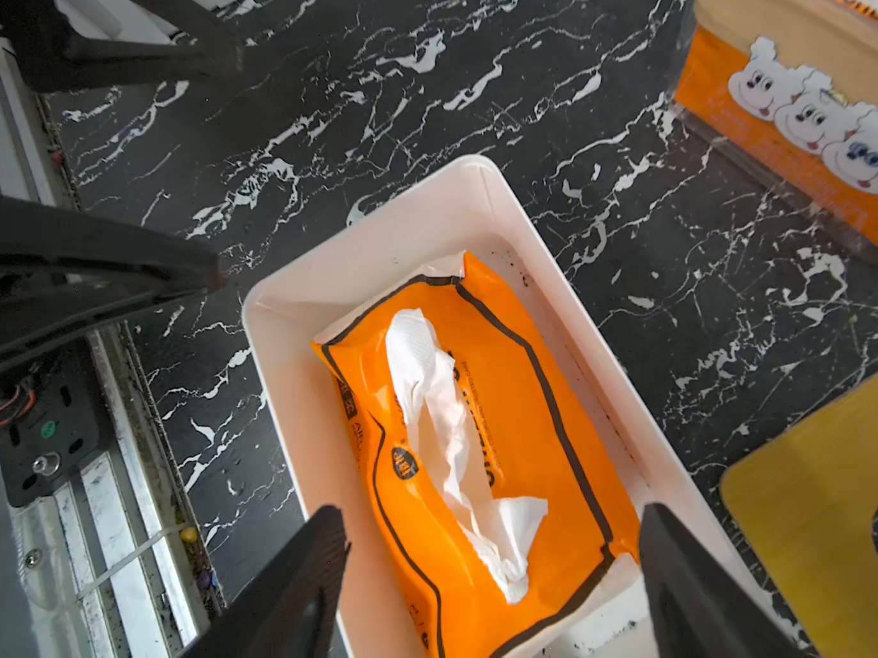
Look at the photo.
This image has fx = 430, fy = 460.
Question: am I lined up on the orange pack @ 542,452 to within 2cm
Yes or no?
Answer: no

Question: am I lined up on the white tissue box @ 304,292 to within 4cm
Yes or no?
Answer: no

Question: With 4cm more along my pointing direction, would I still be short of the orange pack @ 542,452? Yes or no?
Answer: yes

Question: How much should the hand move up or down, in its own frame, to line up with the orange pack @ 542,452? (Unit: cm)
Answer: down: 4.9cm

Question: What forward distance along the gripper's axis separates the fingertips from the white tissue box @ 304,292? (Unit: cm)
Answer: about 12.4cm

